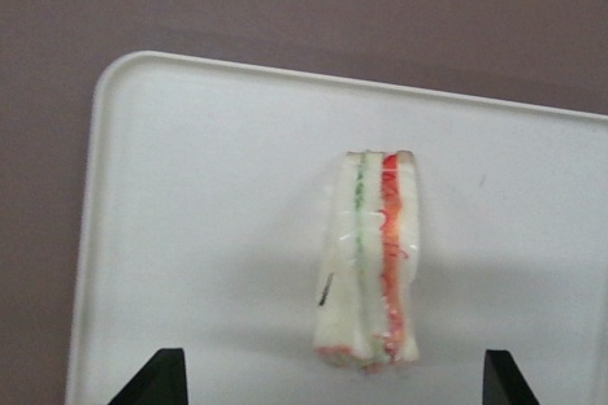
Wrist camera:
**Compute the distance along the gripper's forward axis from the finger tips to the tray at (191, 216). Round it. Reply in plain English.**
For the fingertips to be even with the tray at (191, 216), the arm must advance 17 centimeters.

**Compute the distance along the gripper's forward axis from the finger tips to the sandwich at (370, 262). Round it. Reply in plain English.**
For the fingertips to be even with the sandwich at (370, 262), the arm must advance 14 centimeters.

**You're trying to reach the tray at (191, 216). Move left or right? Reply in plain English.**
The tray at (191, 216) is positioned to the gripper's left.

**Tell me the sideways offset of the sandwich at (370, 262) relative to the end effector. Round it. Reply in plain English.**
Seen from the wrist camera, the sandwich at (370, 262) is offset from the fingertips by 1 centimeter right.

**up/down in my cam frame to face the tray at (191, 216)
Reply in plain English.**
In my own camera frame, to point at the tray at (191, 216) I have to go up.

